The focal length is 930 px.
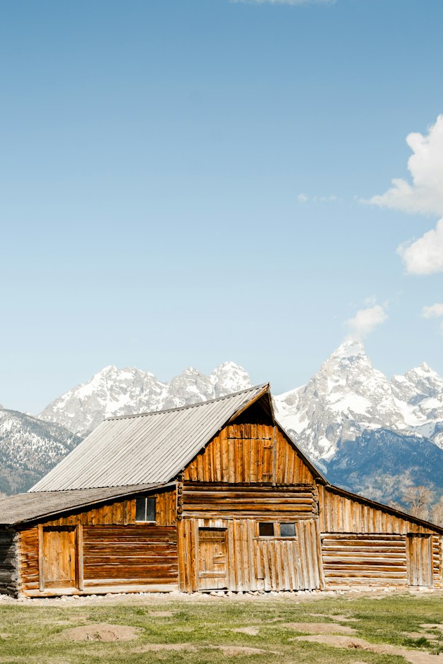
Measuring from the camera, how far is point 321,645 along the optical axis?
22929mm

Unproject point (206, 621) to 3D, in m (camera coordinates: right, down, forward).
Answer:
(-0.47, 8.78, 28.01)

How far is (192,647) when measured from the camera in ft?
73.7

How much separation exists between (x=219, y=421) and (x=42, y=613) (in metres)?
15.5

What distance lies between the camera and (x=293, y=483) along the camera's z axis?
43979 mm

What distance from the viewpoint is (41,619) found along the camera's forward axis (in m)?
28.1

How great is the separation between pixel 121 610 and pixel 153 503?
944 centimetres

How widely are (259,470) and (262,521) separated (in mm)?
2314

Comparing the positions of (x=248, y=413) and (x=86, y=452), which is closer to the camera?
(x=248, y=413)

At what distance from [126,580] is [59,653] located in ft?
58.6

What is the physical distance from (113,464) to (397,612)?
65.4 feet

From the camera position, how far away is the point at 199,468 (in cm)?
4170

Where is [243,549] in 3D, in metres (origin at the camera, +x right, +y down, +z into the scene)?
(0.98, 9.91, 42.10)

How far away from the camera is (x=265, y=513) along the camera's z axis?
43.0 metres

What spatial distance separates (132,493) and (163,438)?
311 inches

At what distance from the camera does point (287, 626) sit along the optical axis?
26774mm

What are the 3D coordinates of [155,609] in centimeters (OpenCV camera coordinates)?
(-224, 945, 3138)

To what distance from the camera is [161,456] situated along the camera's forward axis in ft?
145

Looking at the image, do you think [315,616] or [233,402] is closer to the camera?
[315,616]

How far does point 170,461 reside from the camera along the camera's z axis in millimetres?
42789

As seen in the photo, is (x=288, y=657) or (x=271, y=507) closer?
(x=288, y=657)

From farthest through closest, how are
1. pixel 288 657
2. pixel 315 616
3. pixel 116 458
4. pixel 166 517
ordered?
pixel 116 458, pixel 166 517, pixel 315 616, pixel 288 657

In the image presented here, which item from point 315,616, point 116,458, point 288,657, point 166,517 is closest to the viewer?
point 288,657
